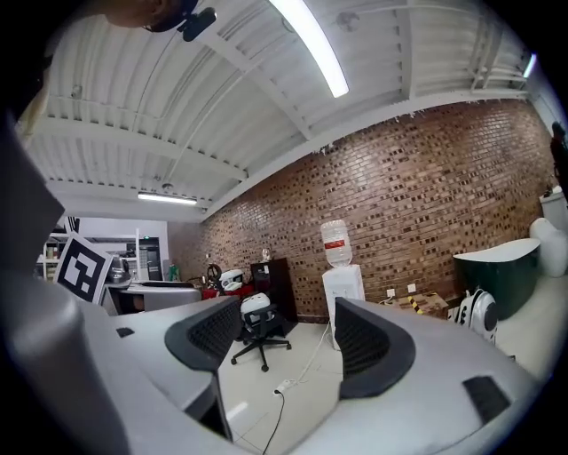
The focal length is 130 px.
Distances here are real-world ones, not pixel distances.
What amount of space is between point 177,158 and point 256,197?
4.721ft

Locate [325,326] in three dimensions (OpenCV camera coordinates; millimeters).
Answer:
(538, 1322, 1547)

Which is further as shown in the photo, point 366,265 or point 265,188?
point 265,188

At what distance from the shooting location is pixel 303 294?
1.820 metres

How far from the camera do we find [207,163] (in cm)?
190.4

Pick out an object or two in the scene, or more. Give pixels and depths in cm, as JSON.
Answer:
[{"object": "dispenser", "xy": [343, 284], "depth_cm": 104.5}]

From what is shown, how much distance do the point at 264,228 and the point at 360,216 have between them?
1.472 m

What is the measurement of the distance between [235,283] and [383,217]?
2.056 meters

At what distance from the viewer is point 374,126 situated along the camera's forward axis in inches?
52.31

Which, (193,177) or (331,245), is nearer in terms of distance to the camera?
(331,245)

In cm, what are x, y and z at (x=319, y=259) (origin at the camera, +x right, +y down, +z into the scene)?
(44.5, 39.7, 173.1)

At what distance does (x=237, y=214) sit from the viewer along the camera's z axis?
265.5 centimetres

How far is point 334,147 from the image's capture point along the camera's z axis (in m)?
1.646

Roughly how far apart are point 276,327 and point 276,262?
874 millimetres

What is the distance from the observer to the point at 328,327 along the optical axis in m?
1.490

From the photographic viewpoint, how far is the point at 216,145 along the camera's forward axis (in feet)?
5.769

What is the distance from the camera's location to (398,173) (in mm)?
1223

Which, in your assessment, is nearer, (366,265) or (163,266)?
(366,265)
